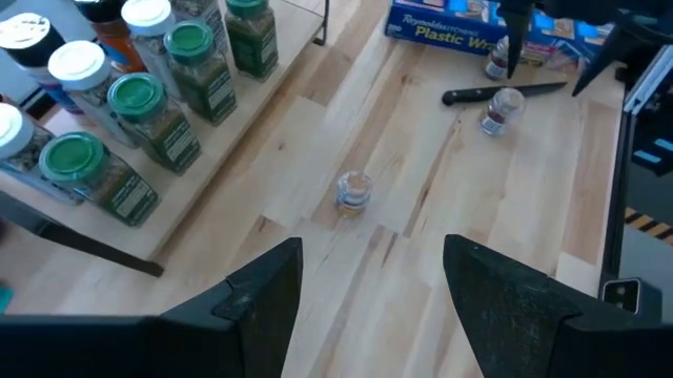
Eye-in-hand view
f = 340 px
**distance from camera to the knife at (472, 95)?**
49.9 cm

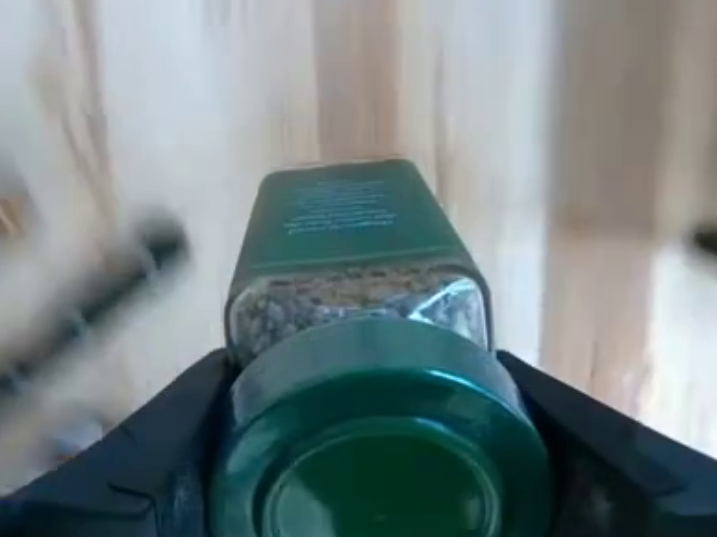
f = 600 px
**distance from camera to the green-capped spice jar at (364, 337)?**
7.5 cm

